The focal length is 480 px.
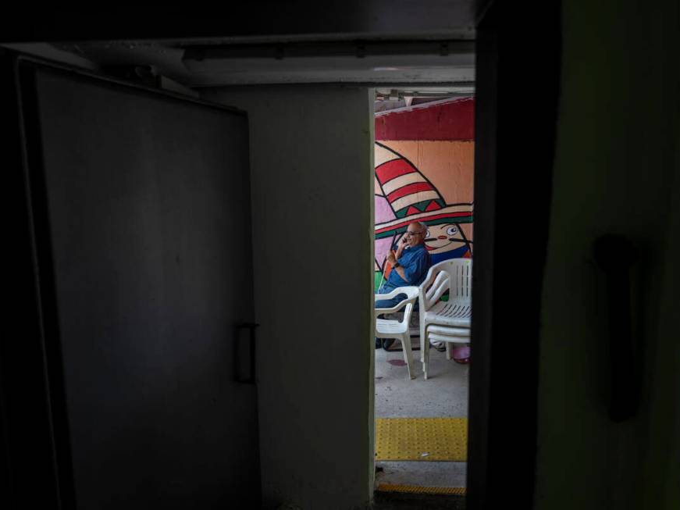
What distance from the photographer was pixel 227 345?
2.01 metres

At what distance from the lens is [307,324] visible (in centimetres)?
246

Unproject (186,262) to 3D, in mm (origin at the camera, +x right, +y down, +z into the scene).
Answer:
(-529, 25, 1666)

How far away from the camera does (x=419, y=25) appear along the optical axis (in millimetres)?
922

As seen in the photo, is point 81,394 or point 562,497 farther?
point 81,394

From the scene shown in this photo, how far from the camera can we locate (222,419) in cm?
198

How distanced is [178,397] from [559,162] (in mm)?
1445

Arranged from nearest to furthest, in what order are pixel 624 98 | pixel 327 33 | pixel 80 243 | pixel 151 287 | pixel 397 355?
pixel 624 98 → pixel 327 33 → pixel 80 243 → pixel 151 287 → pixel 397 355

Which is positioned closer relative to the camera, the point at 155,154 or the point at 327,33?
the point at 327,33

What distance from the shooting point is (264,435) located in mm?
2580

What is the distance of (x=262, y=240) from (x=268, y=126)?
56cm

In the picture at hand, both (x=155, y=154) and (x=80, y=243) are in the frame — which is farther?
(x=155, y=154)

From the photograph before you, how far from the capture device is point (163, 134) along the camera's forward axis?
152 cm

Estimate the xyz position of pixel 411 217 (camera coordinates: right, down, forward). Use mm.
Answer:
(884, -459, 5801)

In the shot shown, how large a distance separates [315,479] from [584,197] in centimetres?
236

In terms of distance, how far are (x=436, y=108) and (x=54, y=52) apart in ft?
14.8

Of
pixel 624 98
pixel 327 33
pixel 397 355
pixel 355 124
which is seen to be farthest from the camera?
pixel 397 355

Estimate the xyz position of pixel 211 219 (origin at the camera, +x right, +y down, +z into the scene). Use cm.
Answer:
(-49, -14, 184)

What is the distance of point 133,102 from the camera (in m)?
1.36

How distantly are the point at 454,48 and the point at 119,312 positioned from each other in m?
1.35

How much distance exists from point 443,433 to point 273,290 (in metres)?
1.99

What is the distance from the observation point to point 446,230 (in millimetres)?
5779

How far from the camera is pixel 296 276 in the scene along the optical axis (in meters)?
2.44
